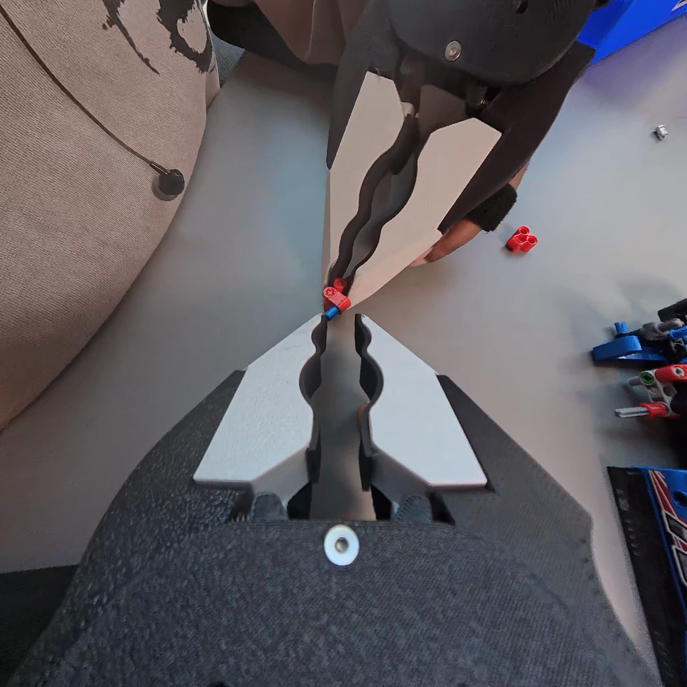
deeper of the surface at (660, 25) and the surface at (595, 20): the surface at (660, 25)
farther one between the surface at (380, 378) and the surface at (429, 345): the surface at (429, 345)
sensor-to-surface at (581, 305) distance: 18.1 centimetres
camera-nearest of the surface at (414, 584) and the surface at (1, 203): the surface at (414, 584)
